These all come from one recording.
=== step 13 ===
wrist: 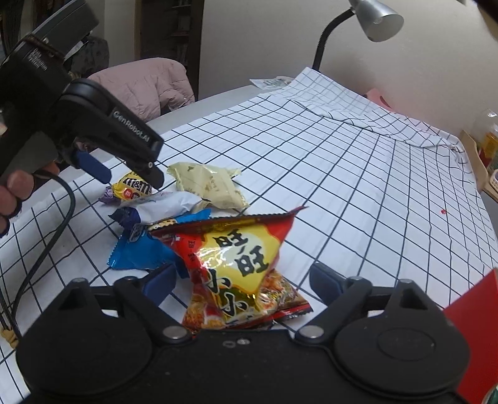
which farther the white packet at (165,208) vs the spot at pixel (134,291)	the white packet at (165,208)
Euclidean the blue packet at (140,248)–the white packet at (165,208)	1.6 in
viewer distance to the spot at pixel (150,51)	97.2 in
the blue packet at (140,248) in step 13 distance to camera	7.0 in
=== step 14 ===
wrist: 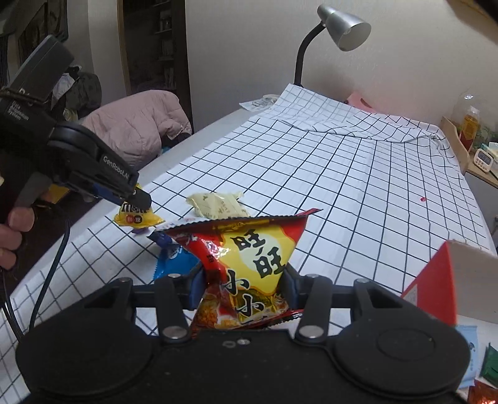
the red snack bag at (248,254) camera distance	4.7 in
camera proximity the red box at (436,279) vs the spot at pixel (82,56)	the red box at (436,279)
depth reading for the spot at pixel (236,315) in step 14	4.6 in
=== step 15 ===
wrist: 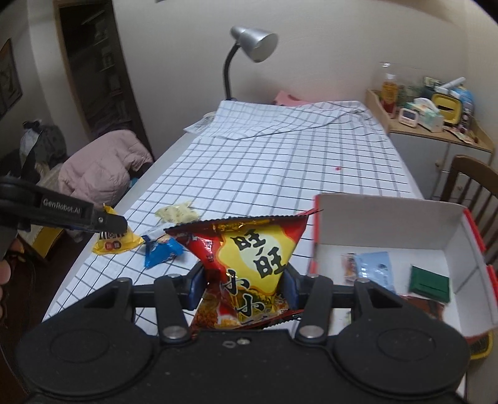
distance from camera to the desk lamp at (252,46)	25.5 in
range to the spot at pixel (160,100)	45.3 in
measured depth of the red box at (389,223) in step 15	12.8 in
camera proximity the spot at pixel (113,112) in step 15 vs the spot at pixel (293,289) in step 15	the spot at pixel (293,289) in step 15
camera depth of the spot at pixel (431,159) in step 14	20.5 in
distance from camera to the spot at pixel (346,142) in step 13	17.0 in
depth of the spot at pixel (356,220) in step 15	13.4 in
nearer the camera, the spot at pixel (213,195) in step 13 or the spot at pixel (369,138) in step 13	the spot at pixel (213,195) in step 13
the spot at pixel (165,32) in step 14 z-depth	86.2 in
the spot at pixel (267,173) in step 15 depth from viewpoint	23.1 in
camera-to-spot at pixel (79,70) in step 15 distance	81.7 in
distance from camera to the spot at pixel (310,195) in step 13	11.5 in
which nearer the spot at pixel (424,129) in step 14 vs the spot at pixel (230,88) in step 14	the spot at pixel (424,129) in step 14
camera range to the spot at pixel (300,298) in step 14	3.7 in
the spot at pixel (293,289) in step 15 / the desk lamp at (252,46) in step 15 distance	32.0 in
